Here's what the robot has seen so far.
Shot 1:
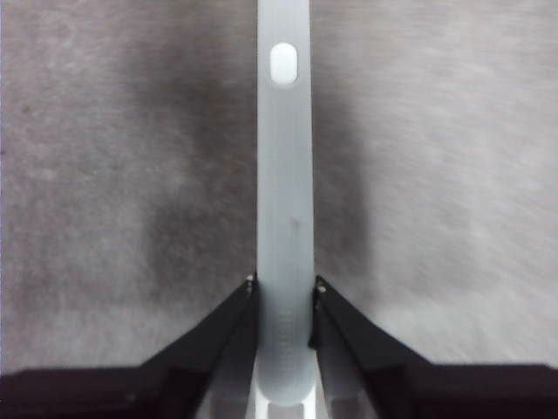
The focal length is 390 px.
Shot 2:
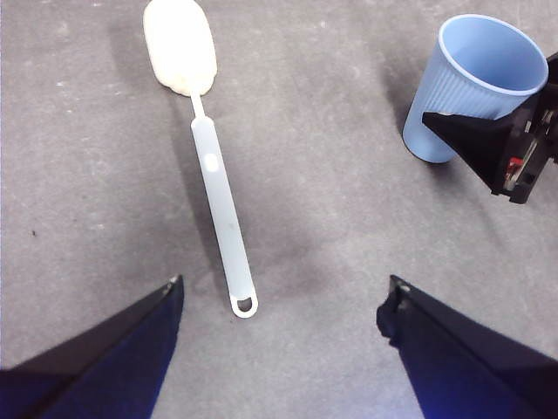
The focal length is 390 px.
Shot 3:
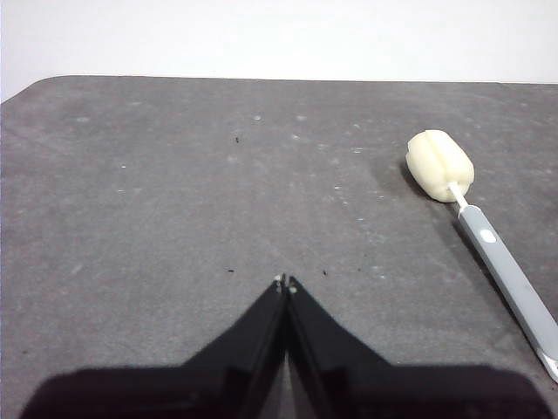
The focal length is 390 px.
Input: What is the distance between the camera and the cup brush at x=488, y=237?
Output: 32.6 centimeters
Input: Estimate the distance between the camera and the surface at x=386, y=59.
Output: 72.6 centimeters
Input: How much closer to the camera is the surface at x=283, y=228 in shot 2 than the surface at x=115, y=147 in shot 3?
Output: 14.7 centimeters
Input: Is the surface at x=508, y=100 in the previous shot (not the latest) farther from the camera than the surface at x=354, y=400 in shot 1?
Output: yep
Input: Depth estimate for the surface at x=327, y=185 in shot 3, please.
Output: 42.4 centimeters
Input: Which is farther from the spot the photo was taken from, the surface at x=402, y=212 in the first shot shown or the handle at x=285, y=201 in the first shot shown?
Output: the surface at x=402, y=212 in the first shot shown
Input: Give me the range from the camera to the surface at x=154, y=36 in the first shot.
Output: 17.6 centimeters
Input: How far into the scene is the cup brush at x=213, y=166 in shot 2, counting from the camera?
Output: 32.0 centimeters
